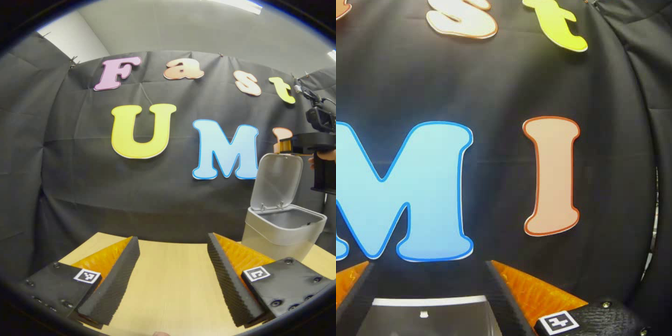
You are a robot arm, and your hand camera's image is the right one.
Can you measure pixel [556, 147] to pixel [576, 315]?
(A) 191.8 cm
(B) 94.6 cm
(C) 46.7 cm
C
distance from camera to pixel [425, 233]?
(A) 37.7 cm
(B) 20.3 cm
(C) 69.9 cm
A
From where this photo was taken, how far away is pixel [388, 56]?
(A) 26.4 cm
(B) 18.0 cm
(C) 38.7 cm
C
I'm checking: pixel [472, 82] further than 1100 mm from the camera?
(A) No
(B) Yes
A
